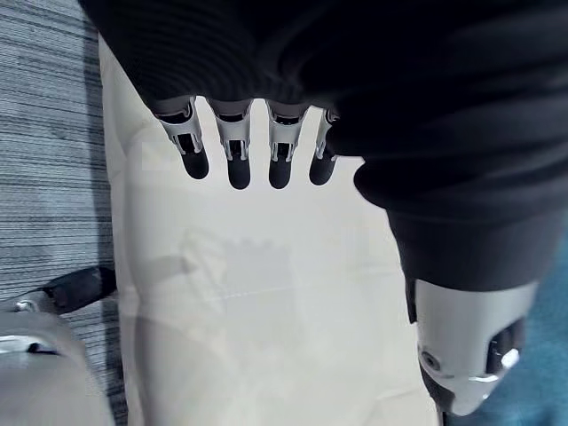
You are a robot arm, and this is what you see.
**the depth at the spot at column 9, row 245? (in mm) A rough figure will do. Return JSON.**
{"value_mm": 531}

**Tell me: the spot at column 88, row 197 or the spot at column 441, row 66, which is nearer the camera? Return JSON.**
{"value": "spot at column 441, row 66"}

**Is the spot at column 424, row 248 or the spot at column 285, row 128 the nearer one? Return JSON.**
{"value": "spot at column 424, row 248"}

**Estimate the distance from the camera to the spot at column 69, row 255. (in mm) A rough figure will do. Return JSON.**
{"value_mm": 581}

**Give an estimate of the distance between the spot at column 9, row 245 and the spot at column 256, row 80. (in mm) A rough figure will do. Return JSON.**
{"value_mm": 721}

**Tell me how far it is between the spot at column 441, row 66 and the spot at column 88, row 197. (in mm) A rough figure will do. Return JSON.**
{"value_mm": 735}

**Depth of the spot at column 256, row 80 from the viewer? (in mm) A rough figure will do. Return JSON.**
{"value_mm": 77}

